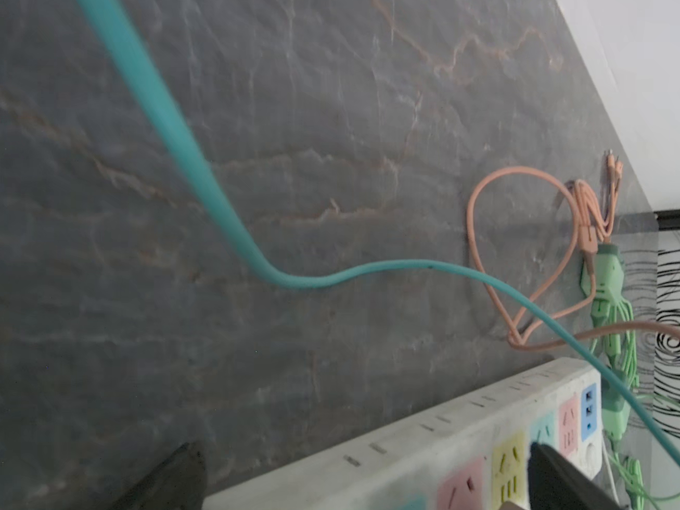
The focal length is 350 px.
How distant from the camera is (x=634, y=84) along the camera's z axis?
1.324ft

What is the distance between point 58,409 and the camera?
0.089m

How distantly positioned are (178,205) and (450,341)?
0.148m

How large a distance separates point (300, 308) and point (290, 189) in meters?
0.041

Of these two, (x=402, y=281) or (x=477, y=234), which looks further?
(x=477, y=234)

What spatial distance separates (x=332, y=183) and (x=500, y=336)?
0.516ft

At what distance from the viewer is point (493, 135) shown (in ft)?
0.734

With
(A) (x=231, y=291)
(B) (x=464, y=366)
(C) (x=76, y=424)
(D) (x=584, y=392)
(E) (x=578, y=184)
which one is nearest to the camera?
(C) (x=76, y=424)

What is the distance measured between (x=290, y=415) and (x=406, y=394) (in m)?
0.063

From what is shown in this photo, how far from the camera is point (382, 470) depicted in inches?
4.32

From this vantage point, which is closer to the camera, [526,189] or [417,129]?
[417,129]

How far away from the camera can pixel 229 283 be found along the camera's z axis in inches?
4.54

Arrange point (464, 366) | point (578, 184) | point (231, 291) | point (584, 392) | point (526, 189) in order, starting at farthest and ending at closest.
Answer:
point (578, 184), point (526, 189), point (584, 392), point (464, 366), point (231, 291)

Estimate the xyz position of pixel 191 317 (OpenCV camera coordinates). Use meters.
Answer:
(-0.044, 0.017, 0.108)

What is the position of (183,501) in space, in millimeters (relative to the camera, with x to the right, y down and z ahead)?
(-37, 55, 87)

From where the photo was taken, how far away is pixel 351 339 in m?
0.146

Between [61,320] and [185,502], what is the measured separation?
0.051 meters

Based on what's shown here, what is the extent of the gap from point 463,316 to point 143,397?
0.159 meters

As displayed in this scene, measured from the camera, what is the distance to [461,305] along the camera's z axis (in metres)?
0.196

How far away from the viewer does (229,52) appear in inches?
4.60

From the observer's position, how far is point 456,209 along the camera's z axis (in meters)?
0.195

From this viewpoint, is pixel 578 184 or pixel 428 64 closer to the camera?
pixel 428 64

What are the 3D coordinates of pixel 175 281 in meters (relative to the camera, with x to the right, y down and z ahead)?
(-0.047, 0.007, 0.106)
